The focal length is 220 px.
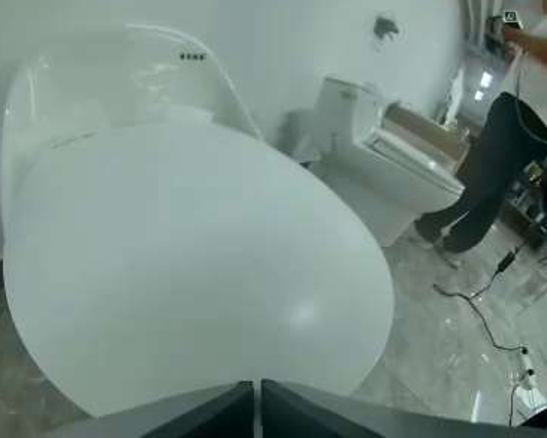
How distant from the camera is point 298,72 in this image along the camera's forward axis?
3.300ft

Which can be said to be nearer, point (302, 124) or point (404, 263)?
point (404, 263)

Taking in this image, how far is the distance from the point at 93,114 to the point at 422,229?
4.683 feet

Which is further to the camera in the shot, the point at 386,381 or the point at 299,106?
the point at 299,106

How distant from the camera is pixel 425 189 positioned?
840 millimetres

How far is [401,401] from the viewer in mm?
466

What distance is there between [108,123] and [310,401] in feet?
1.451

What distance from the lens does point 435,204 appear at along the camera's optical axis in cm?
86.3

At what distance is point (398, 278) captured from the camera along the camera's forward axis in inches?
35.89

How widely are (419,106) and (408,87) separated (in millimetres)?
715

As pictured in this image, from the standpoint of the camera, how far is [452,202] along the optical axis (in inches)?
33.15

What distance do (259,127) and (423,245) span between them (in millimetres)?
1103

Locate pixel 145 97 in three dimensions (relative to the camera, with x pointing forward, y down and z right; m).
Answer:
(0.345, -0.217, -0.209)

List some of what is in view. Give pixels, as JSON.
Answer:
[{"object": "lid", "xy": [199, 268]}]

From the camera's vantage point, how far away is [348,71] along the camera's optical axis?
1289 millimetres

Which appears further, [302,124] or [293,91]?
[302,124]

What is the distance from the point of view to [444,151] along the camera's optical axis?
1.824 metres

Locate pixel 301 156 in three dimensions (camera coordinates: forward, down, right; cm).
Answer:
(141.9, -38.9, 17.1)
